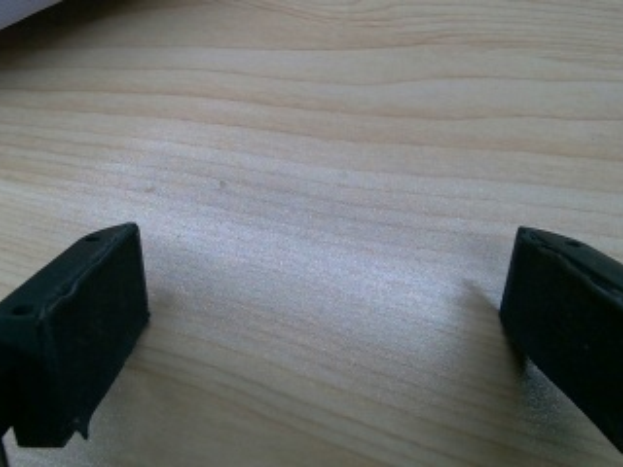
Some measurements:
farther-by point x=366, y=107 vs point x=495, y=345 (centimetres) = 3.0
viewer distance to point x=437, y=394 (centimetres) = 9.3
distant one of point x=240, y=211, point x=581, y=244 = point x=240, y=211
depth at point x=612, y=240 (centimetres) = 11.3
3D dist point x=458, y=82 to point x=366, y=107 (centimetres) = 3.2
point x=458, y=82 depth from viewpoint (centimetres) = 13.6
